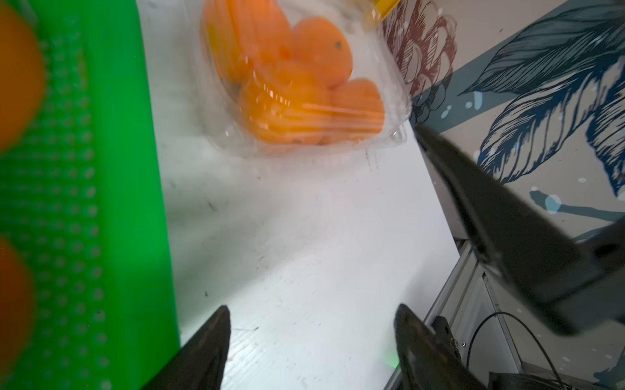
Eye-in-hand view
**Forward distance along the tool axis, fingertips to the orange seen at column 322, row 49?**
Approx. 17.8 cm.

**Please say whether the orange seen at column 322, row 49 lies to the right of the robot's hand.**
Yes.

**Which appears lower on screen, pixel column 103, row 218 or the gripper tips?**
The gripper tips.

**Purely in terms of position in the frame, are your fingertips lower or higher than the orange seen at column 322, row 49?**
Lower.

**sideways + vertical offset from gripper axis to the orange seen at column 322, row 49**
1.1 cm to the right, 10.6 cm up.

